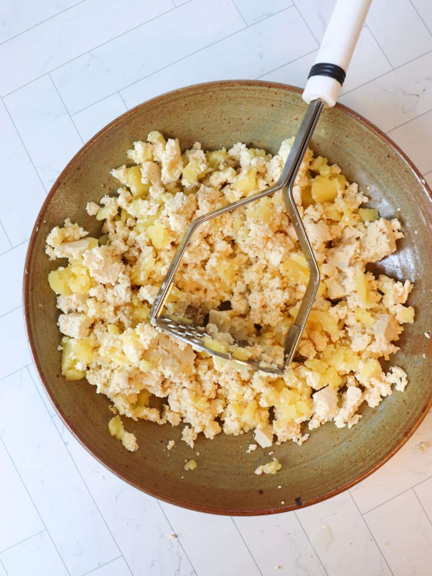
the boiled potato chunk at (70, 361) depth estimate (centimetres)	48
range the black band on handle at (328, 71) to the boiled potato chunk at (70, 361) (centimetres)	26
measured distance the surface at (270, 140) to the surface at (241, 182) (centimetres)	5
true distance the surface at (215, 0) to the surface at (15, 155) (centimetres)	20
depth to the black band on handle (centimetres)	43
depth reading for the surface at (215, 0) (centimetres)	53
